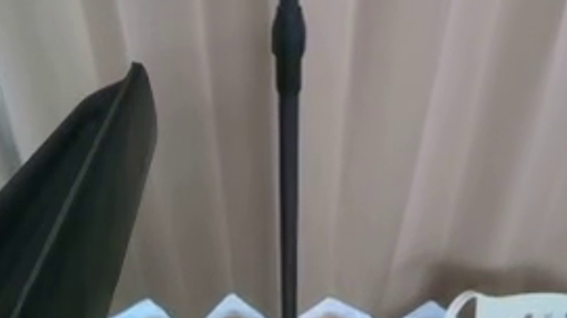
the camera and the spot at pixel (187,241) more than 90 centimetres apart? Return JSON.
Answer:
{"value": true}
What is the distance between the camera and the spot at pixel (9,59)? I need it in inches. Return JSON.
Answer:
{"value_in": 36.6}
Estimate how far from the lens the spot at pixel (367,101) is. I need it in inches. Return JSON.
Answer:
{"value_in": 40.9}
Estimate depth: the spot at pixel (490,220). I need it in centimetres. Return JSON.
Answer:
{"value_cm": 115.5}
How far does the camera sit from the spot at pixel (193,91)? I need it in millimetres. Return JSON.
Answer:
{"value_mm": 1027}
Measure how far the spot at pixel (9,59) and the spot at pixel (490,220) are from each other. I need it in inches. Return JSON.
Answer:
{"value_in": 31.1}
